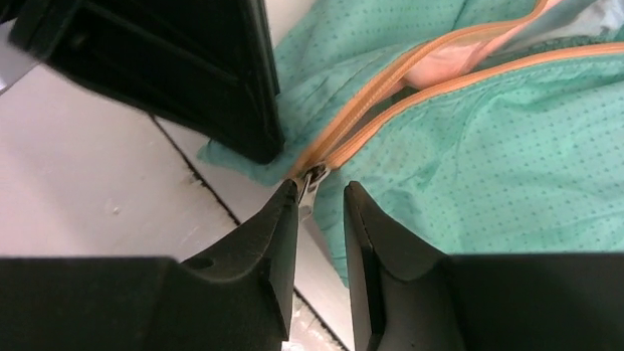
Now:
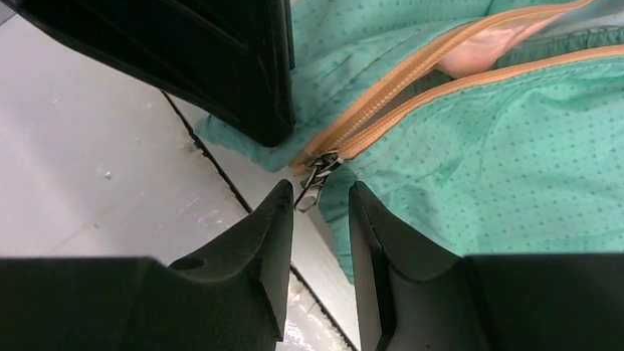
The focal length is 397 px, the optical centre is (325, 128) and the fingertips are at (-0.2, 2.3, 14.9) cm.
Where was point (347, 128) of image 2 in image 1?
[330, 141]
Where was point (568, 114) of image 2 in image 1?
[529, 115]
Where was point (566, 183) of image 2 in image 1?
[535, 179]
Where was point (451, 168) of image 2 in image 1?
[430, 172]
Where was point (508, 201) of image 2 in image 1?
[485, 200]
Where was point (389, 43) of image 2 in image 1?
[359, 65]
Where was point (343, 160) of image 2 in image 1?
[330, 170]
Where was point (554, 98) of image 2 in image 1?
[517, 102]
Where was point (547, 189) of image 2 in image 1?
[518, 186]
